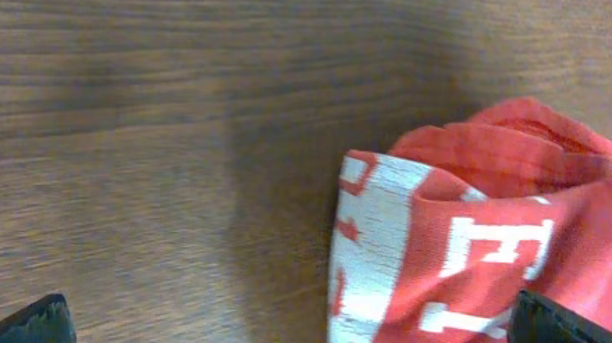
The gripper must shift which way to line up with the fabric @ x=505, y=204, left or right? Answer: right
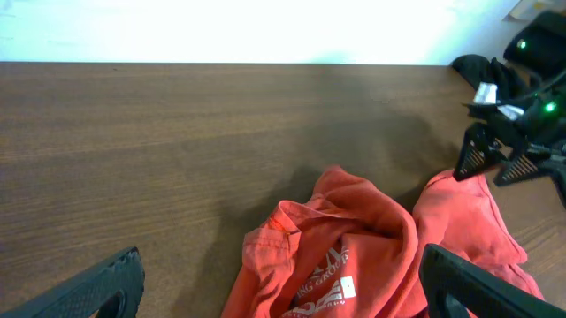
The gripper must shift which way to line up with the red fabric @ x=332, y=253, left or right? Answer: right
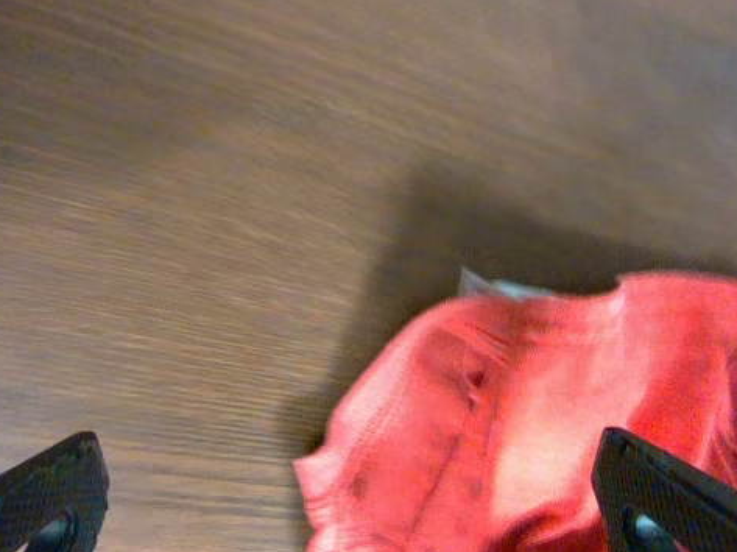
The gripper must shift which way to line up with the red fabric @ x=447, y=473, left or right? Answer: right
